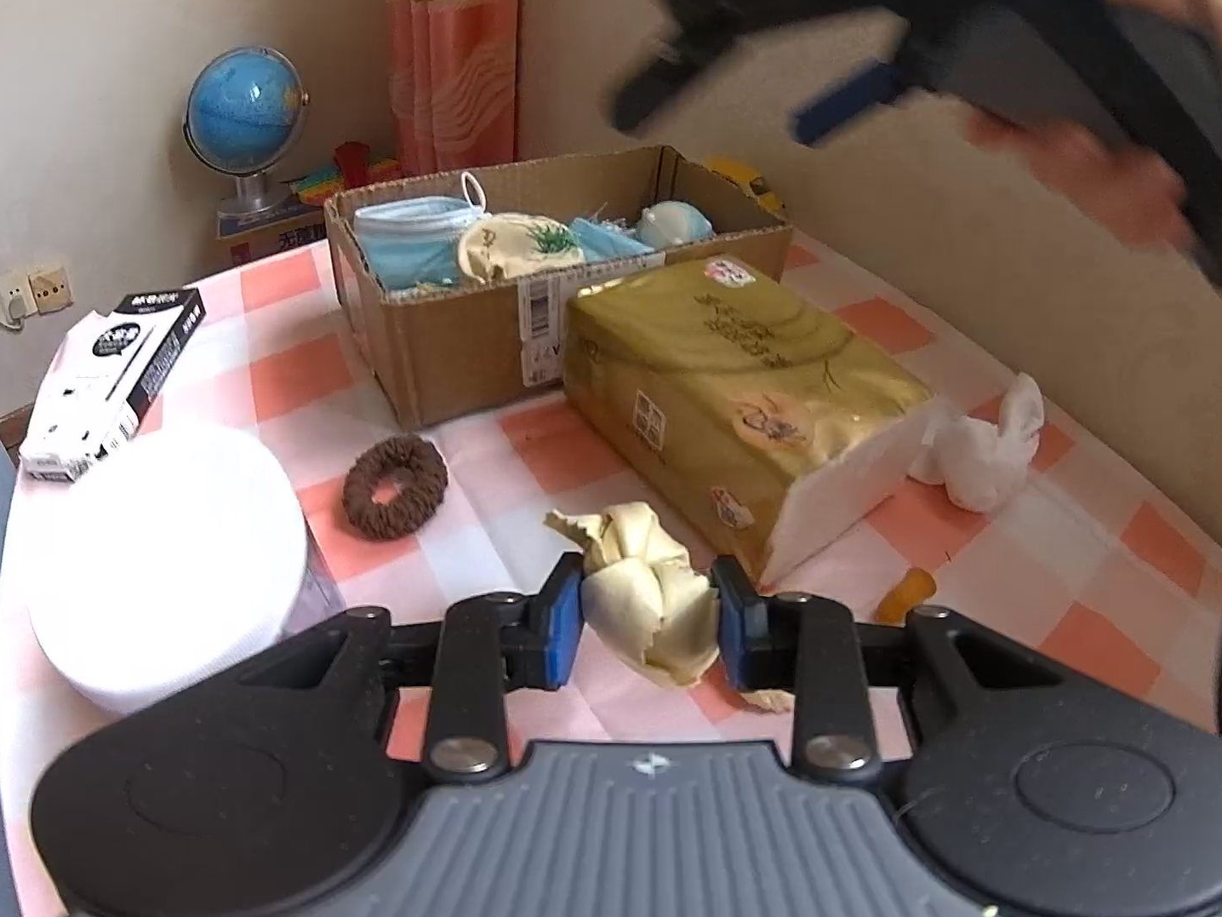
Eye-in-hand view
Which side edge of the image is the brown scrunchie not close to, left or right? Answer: right
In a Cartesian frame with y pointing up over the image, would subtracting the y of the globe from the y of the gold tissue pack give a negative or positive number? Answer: negative
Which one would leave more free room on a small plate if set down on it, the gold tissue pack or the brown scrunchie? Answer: the brown scrunchie
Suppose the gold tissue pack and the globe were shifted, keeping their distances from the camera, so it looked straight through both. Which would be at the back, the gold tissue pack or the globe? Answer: the globe
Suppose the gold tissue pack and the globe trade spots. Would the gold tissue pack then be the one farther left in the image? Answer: yes
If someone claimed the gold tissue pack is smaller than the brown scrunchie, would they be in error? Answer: yes
